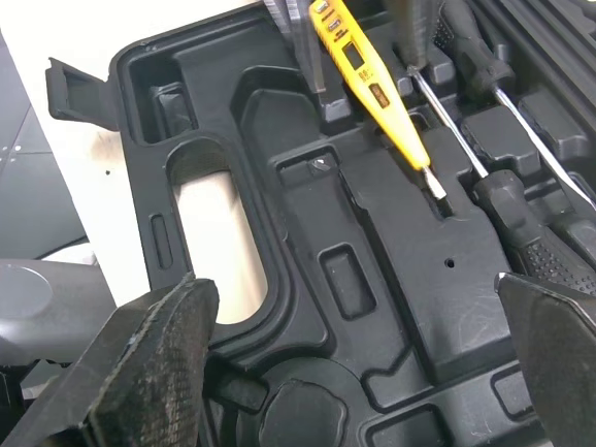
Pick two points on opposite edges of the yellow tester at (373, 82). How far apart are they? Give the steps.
Real size ≈ 1.5 cm
Opposite edges: (355, 93), (388, 74)
Apparent size = √((388 - 355)² + (93 - 74)²) = 38 px
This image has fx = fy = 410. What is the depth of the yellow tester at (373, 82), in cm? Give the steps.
Distance = focal length · real size / apparent size = 410 · 1.5 / 38 = 16.2 cm
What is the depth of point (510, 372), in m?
0.138
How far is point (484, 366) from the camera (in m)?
0.139
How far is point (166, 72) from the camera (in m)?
0.199
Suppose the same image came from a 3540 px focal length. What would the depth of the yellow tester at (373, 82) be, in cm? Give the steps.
Distance = focal length · real size / apparent size = 3540 · 1.5 / 38 = 139.7 cm
